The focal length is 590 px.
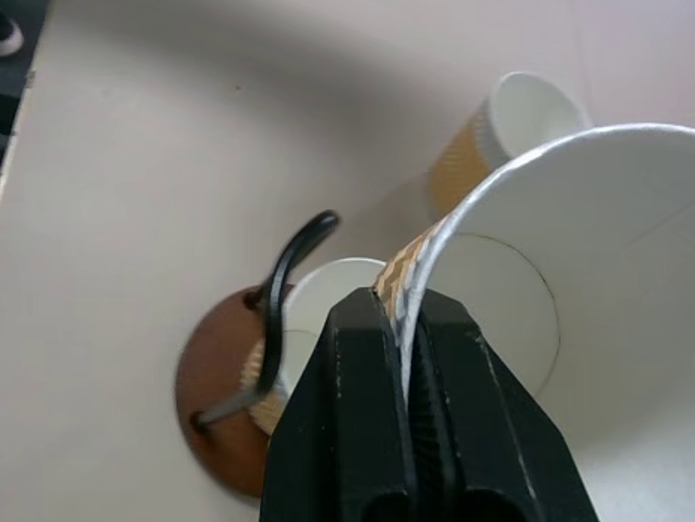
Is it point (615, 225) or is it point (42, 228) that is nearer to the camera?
point (615, 225)

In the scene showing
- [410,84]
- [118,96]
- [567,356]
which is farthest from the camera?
[410,84]

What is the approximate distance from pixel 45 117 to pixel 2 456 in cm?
16.5

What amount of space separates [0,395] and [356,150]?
0.235 m

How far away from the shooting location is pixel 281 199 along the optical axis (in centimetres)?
33.8

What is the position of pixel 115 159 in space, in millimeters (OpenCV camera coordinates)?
(-122, -53, 304)

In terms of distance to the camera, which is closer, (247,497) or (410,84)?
(247,497)

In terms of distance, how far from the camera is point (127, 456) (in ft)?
0.859

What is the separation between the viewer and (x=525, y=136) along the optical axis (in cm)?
35.0

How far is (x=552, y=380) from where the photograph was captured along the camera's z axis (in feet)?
0.488

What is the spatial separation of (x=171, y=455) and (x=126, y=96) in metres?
0.191

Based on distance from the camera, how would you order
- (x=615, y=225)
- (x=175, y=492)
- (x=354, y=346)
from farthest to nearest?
1. (x=175, y=492)
2. (x=615, y=225)
3. (x=354, y=346)

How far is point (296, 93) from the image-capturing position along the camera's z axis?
1.204 ft

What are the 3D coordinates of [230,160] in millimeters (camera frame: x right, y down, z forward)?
(-66, -57, 332)

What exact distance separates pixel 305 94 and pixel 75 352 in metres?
0.204

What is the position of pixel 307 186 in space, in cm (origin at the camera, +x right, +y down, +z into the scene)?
(-2.4, -4.4, 34.8)

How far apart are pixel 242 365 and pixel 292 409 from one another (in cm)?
22.7

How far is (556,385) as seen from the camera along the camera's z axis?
148mm

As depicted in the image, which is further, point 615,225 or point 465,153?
point 465,153

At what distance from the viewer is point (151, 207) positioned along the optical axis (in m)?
0.304

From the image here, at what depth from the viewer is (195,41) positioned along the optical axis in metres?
0.348

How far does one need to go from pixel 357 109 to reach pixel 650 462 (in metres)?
0.298

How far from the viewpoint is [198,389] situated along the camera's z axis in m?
0.276
